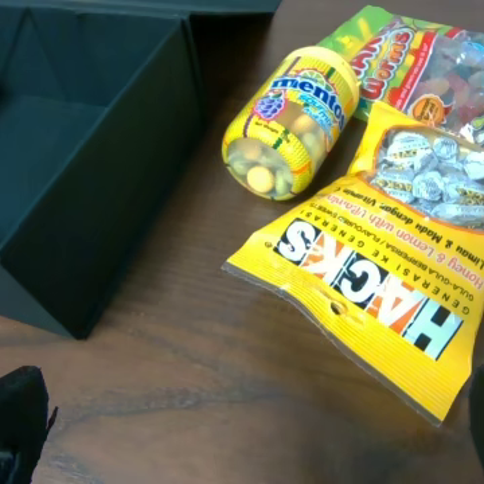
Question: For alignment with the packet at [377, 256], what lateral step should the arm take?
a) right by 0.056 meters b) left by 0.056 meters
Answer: a) right by 0.056 meters

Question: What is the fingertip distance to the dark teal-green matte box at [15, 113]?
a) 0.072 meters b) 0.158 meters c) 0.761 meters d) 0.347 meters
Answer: d) 0.347 meters

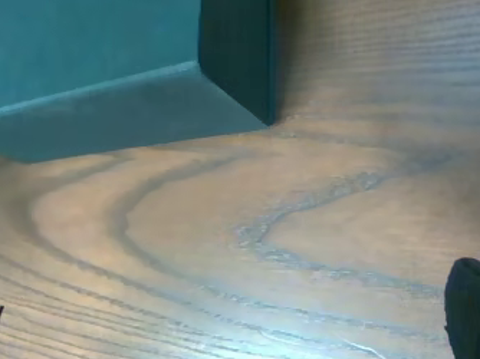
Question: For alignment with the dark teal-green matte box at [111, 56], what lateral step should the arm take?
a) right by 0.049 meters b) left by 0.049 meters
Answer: b) left by 0.049 meters

